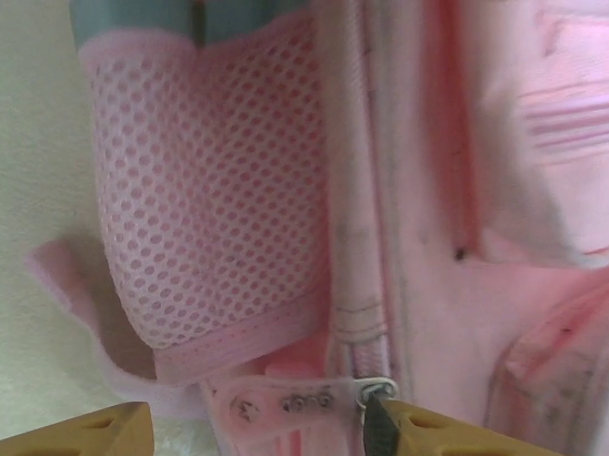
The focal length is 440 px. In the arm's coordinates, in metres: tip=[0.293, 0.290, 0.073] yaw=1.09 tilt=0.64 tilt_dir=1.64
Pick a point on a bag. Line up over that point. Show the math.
Bag: pixel (348, 213)
Where the gripper would land: (240, 404)
Offset right in the image ≈ 0.018 m
Offset up in the image ≈ 0.045 m
Image right, in the arm's axes = (cos(yaw), sin(yaw)) = (cos(1.09), sin(1.09)) = (0.462, 0.887)
Image up, in the arm's axes = (-sin(yaw), cos(yaw)) = (-0.887, 0.462)
Move = offset right × image right + offset up × image up = 0.018 × (0.462, 0.887) + 0.045 × (-0.887, 0.462) = (-0.032, 0.037) m
Target = tip + move = (0.293, 0.290) + (-0.032, 0.037) = (0.261, 0.327) m
Length of the move = √((-0.032)² + 0.037²) = 0.049 m
Already lined up (within 0.02 m)? 0.049 ≥ 0.02, so no
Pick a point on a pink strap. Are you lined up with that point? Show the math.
Pink strap: pixel (52, 263)
Where the gripper would land: (240, 404)
Offset right in the image ≈ -0.034 m
Offset up in the image ≈ 0.030 m
Image right, in the arm's axes = (cos(yaw), sin(yaw)) = (cos(1.09), sin(1.09)) = (0.462, 0.887)
Image up, in the arm's axes = (-sin(yaw), cos(yaw)) = (-0.887, 0.462)
Move = offset right × image right + offset up × image up = -0.034 × (0.462, 0.887) + 0.030 × (-0.887, 0.462) = (-0.042, -0.016) m
Target = tip + move = (0.293, 0.290) + (-0.042, -0.016) = (0.251, 0.274) m
Length of the move = √((-0.042)² + (-0.016)²) = 0.045 m
Lined up (within 0.02 m)? 0.045 ≥ 0.02, so no
